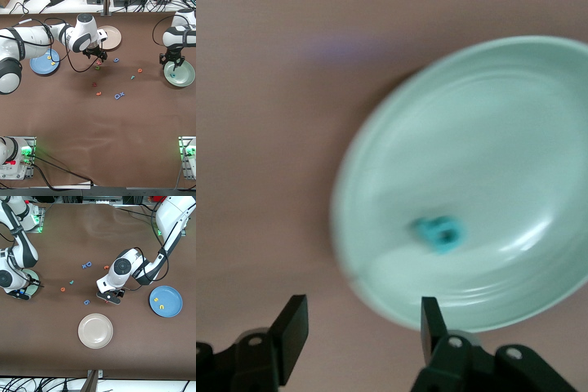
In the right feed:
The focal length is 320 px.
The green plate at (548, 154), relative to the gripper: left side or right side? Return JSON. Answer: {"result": "right"}
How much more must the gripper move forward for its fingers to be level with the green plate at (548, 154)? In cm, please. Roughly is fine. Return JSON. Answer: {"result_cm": 5}
